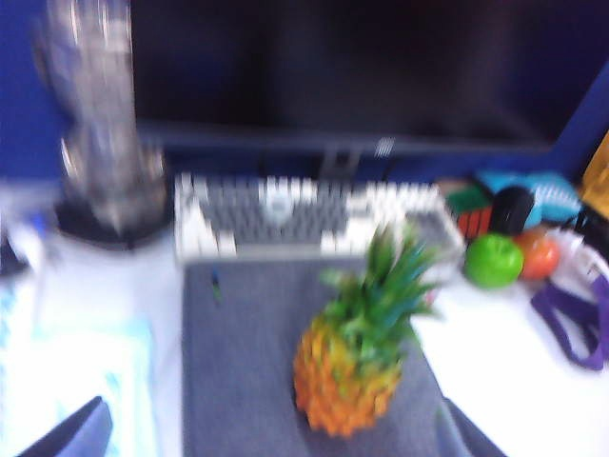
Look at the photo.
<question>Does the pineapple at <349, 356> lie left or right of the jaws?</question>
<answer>Right</answer>
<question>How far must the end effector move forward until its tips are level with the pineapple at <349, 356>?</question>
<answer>20cm</answer>
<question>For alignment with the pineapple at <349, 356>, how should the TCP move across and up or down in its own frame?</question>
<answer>4cm right, then 19cm down</answer>
